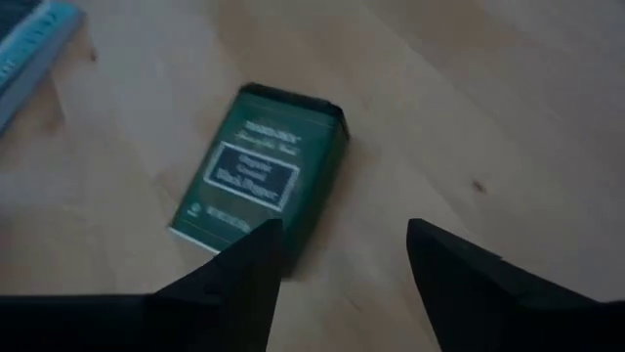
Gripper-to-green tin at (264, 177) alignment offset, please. left: 34 mm and up: 5 mm
